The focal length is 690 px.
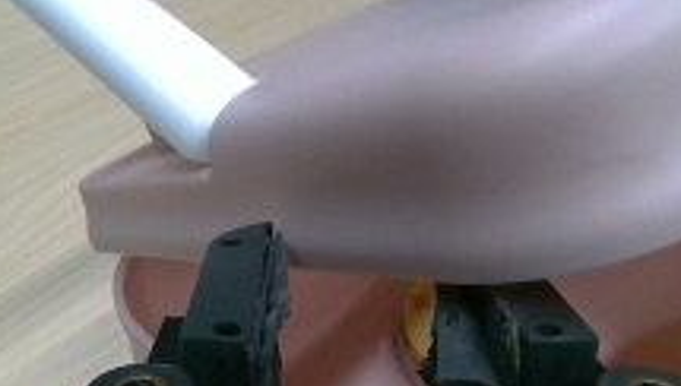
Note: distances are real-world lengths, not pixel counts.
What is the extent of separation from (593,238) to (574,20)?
0.085ft

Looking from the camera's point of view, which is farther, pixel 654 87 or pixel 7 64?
pixel 7 64

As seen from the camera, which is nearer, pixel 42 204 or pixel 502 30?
pixel 502 30

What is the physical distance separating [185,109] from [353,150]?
0.051m

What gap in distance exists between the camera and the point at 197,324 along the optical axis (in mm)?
78

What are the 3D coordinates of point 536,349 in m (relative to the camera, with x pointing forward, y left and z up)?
(0.076, -0.022, -0.017)

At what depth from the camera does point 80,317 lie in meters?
0.319

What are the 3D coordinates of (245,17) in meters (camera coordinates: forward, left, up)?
(0.533, 0.073, 0.133)

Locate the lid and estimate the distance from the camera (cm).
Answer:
[581, 109], 8.0 cm

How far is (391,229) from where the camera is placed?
3.76 inches

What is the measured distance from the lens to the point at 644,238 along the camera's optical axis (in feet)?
0.280

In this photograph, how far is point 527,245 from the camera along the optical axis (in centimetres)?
8.6

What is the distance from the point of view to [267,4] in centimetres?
55.2

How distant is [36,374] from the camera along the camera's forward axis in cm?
29.4

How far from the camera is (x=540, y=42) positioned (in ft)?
0.263

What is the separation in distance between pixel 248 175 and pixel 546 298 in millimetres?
56

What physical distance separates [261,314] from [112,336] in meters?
0.256
